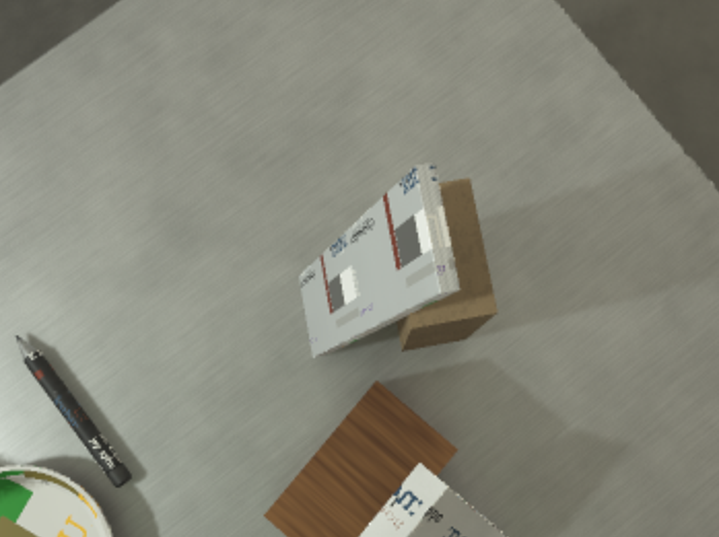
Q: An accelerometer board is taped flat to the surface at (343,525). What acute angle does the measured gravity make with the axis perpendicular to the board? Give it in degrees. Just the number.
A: 0
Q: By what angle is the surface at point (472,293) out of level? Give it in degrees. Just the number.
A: 0
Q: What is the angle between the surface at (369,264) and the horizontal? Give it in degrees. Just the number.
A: 75
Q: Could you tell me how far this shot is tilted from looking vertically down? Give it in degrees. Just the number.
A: 8
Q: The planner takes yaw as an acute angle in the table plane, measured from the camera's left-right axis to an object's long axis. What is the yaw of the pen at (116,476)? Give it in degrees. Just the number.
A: 51
